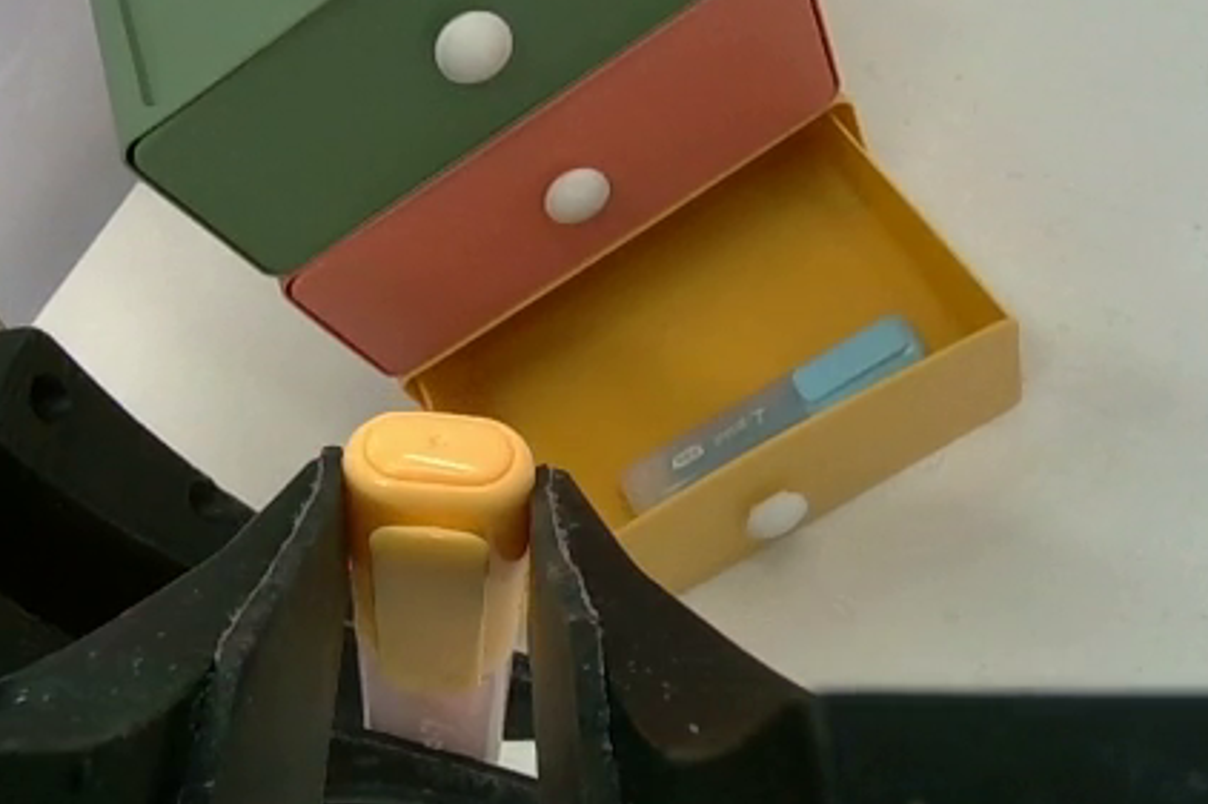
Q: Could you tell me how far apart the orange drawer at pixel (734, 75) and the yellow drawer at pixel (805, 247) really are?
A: 11.0 cm
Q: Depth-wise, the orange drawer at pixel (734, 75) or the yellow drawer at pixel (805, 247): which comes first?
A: the orange drawer
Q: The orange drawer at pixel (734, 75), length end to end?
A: 18.4 cm
